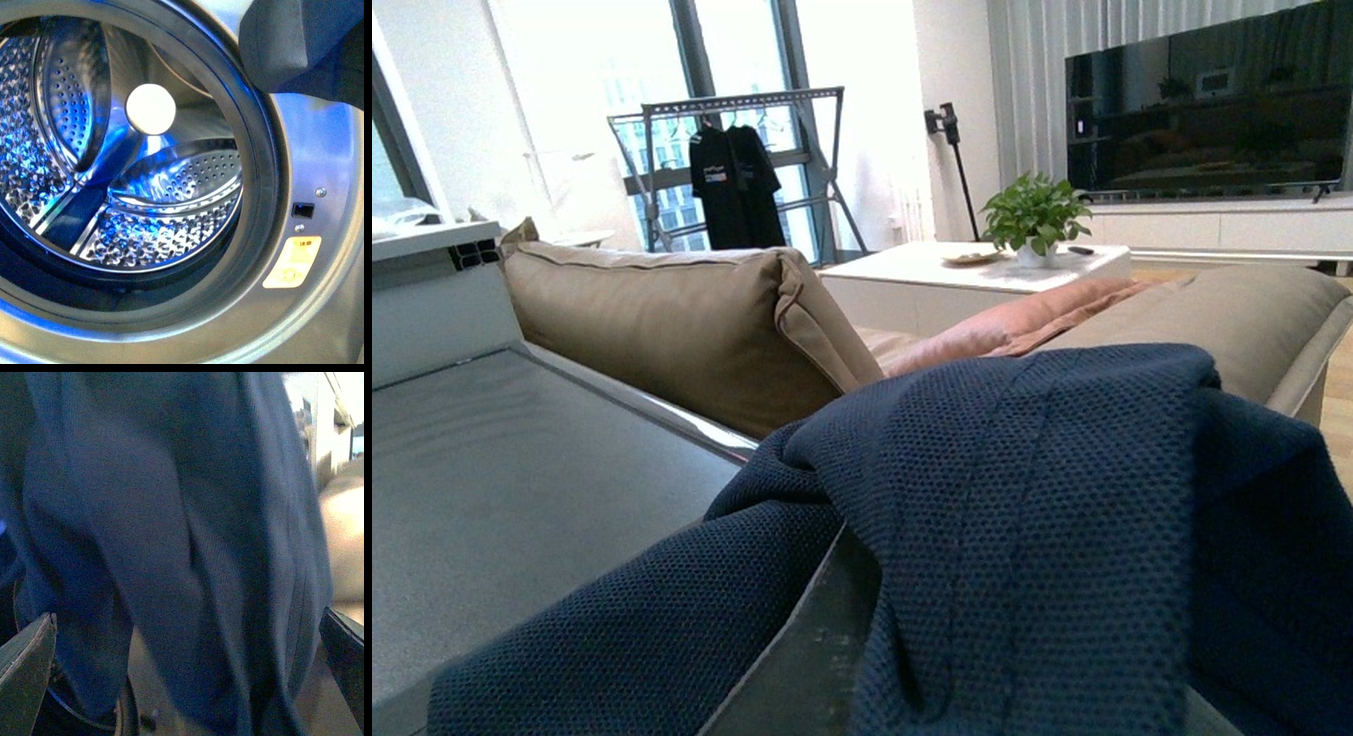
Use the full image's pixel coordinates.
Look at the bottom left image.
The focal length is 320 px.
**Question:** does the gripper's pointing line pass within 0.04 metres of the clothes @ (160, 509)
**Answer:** yes

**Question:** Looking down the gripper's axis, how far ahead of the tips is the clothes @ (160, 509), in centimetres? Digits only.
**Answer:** 3.0

